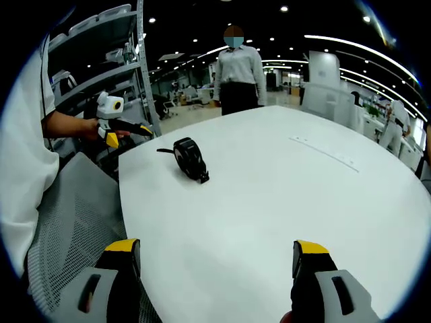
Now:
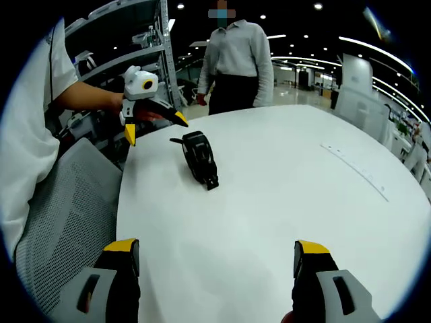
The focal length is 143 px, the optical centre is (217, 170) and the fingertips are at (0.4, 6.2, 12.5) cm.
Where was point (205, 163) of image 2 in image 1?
[196, 162]
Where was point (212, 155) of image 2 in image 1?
[201, 155]
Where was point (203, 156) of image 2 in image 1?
[194, 156]
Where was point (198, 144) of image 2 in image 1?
[189, 147]
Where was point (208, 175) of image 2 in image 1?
[200, 172]
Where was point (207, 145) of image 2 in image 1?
[196, 147]
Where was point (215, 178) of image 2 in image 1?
[206, 173]
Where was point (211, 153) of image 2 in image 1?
[200, 154]
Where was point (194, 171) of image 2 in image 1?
[187, 170]
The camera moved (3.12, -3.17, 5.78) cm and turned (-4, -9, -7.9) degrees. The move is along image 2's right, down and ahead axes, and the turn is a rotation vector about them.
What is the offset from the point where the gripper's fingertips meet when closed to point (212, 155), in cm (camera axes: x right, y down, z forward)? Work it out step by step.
In image 1: (201, 155)
Lens distortion: small
Without the rotation = (201, 155) rotated by (4, 9, 7.9) degrees = (226, 144)
Parallax in x = 226 - 212 = 14 px
Pixels from centre = 226 - 217 = 9 px
Depth = (focal length * move right - pixels from centre * move ahead) / parallax = (143 * 3.12 - 9 * 5.78) / 14 = (446.16 - 52.02) / 14 = 394.14 / 14 = 28.2 cm
Right of the camera: about -1.0 cm
Down from the camera: about -3.1 cm
Offset = (right, down, depth) - fingertips = (-1.0, -3.1, 28.2) - (0.4, 6.2, 12.5) = (-1.4, -9.3, 15.7) cm
Would the fingertips close on that exact spot? no
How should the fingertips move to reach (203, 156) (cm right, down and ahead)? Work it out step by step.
In image 1: (194, 156)
Lens distortion: small
Without the rotation = (194, 156) rotated by (4, 9, 7.9) degrees = (219, 145)
Parallax in x = 219 - 203 = 16 px
Pixels from centre = 219 - 217 = 2 px
Depth = (focal length * move right - pixels from centre * move ahead) / parallax = (143 * 3.12 - 2 * 5.78) / 16 = (446.16 - 11.56) / 16 = 434.6 / 16 = 27.2 cm
Right of the camera = (x - centre x) * depth / focal length = (203 - 217) * 27.2 / 143 = -2.7 cm
Down from the camera = (y - centre y) * depth / focal length = (156 - 170) * 27.2 / 143 = -2.7 cm
Offset = (right, down, depth) - fingertips = (-2.7, -2.7, 27.2) - (0.4, 6.2, 12.5) = (-3.1, -8.9, 14.7) cm
Would the fingertips close on that exact spot? no
